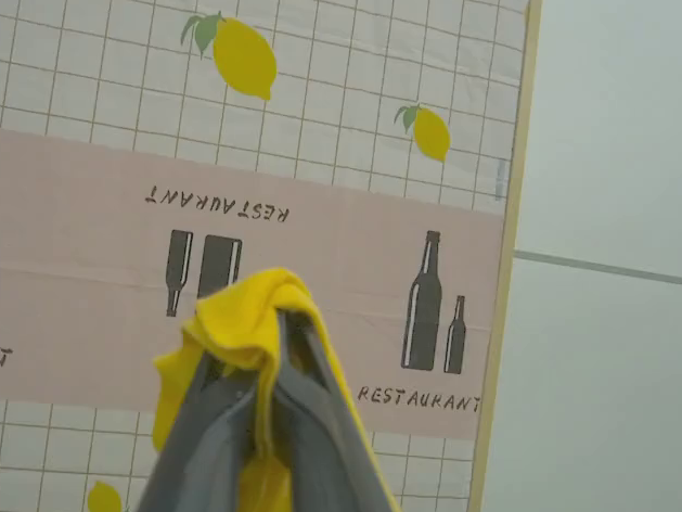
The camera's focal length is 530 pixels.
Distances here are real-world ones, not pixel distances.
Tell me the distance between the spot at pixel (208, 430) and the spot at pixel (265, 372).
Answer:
13 millimetres.
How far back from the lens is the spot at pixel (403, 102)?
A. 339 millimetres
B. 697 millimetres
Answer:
B
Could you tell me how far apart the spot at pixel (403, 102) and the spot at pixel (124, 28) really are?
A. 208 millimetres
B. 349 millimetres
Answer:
B
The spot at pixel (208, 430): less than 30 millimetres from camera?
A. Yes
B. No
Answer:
B
